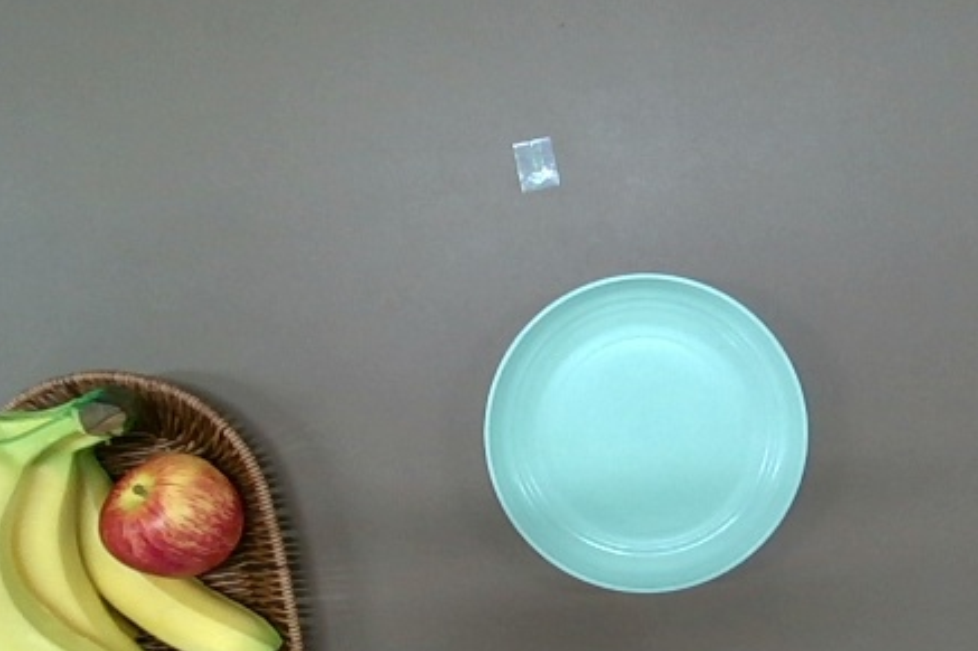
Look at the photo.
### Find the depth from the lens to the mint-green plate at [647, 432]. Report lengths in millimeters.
About 550 millimeters.

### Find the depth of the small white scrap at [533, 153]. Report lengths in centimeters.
About 53.3 centimeters.

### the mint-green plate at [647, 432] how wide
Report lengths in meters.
About 0.196 meters.

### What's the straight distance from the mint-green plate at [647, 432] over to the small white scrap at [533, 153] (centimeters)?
About 18.7 centimeters.

